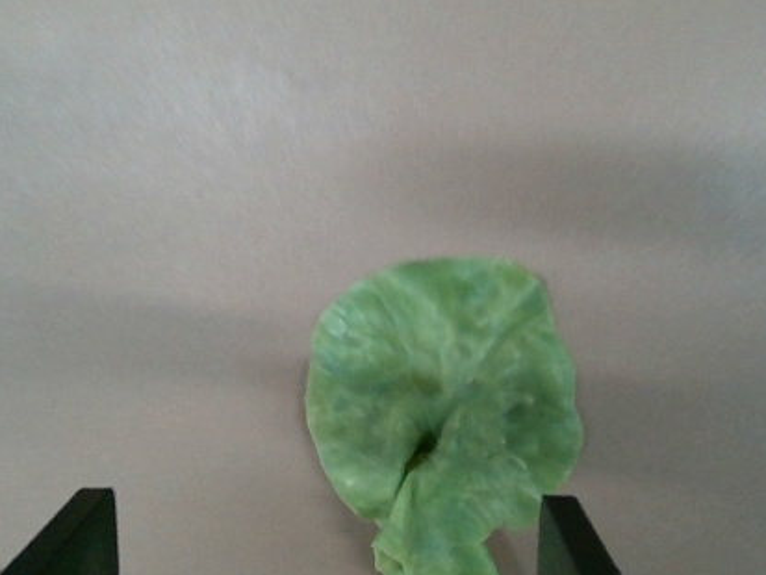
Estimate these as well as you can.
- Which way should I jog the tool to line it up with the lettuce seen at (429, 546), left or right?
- Right.
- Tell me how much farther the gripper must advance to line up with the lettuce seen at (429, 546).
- 9.7 centimeters.
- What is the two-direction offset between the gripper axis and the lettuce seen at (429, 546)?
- Right 3.0 centimeters, down 5.3 centimeters.
